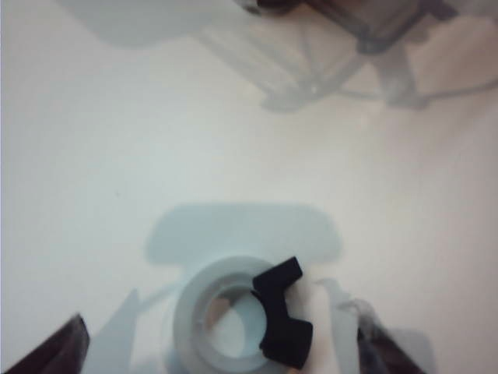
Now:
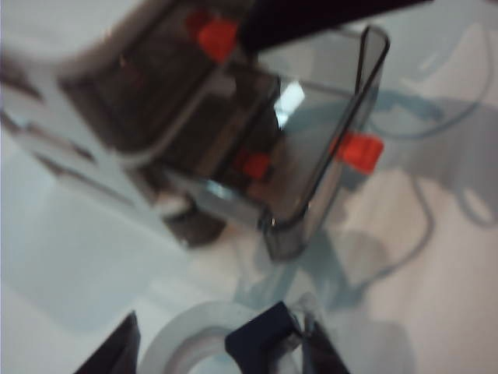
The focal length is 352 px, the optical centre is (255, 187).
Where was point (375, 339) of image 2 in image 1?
[430, 140]
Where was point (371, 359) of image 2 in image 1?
[422, 154]
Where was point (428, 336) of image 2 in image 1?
[482, 152]
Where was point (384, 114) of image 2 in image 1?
out of view
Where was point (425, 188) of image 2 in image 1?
out of view
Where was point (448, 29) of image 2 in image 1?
out of view
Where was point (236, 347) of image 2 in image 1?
on the gripper
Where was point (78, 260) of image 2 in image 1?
out of view
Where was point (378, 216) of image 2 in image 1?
[459, 49]
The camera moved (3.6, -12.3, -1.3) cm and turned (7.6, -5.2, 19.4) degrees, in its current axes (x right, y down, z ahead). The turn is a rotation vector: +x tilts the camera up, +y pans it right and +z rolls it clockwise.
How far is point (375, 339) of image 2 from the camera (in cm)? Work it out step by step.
In image 1: (430, 140)
Lens distortion: small
With the camera's turn undone = (430, 140) rotated by (-7.6, 5.2, -19.4) degrees = (448, 123)
Parallax in y = 123 − 339 = -216 px
Pixels from centre = 123 − 187 = -64 px
Depth = (focal length × move down − pixels from centre × move ahead) / parallax = (352 × (-12.3) − (-64) × (-1.3)) / (-216) = (-4329.6 − 83.2) / (-216) = -4412.8 / (-216) = 20.4 cm
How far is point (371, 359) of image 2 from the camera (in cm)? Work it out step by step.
In image 1: (422, 154)
Lens distortion: small
With the camera's turn undone = (422, 154) rotated by (-7.6, 5.2, -19.4) degrees = (446, 139)
Parallax in y = 139 − 359 = -220 px
Pixels from centre = 139 − 187 = -48 px
Depth = (focal length × move down − pixels from centre × move ahead) / parallax = (352 × (-12.3) − (-48) × (-1.3)) / (-220) = (-4329.6 − 62.4) / (-220) = -4392 / (-220) = 20.0 cm
